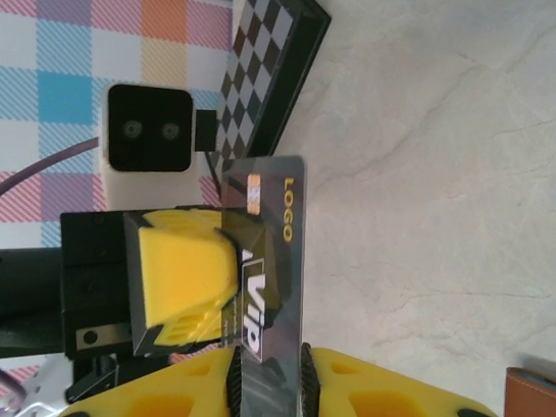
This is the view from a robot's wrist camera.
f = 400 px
**Find the distance between the spot at <450, 273> and the spot at <449, 397>. Report lengths in inches. Answer in a sentence.**
The actual distance between the spot at <450, 273> and the spot at <449, 397> is close to 12.0in.

**Find the distance between the spot at <273, 0> and the spot at <523, 120>. Report lengths in inches. Answer in a sentence.**
The actual distance between the spot at <273, 0> and the spot at <523, 120> is close to 14.7in.

**Find the distance between the spot at <427, 274> and the spot at <402, 249>. Report lengths in inches. Answer in a sentence.**
The actual distance between the spot at <427, 274> and the spot at <402, 249> is close to 1.5in.

**What distance is the spot at <273, 0> from the camera at (inches)? Answer in a sentence.**
The depth of the spot at <273, 0> is 21.2in.

**How far is the spot at <15, 139> from me, looking through this camera (inches)? Answer in a sentence.**
Relative to the camera, the spot at <15, 139> sits at a depth of 26.1in.

**How much further away from here is the spot at <427, 274> than the spot at <523, 120> (inches)? Answer in a sentence.**
From the camera, the spot at <427, 274> is more distant than the spot at <523, 120> by 3.0in.

